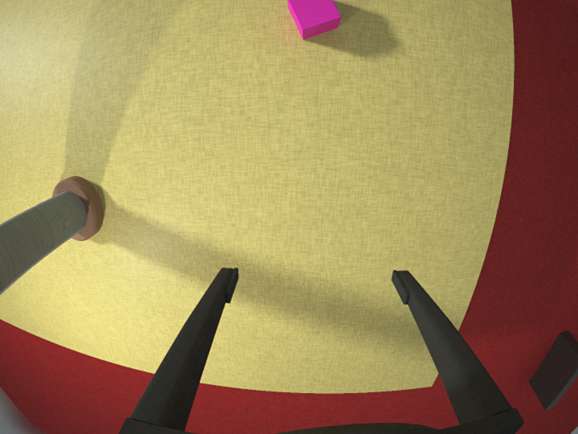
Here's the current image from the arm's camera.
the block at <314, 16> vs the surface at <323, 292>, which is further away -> The surface at <323, 292>.
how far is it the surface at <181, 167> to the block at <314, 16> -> 211 mm.
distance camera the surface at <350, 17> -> 245 mm.
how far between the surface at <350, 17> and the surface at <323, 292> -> 319 mm.
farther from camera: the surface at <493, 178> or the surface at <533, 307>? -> The surface at <533, 307>.
